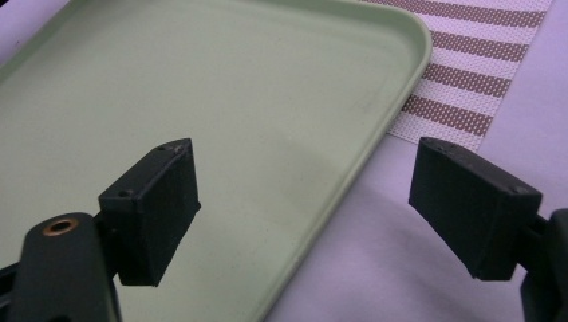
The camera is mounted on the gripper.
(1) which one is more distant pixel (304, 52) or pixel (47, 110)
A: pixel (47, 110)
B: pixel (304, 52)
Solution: A
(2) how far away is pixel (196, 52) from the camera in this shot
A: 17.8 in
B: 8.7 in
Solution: B
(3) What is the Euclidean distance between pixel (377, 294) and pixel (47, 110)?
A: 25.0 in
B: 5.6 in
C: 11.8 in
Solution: C
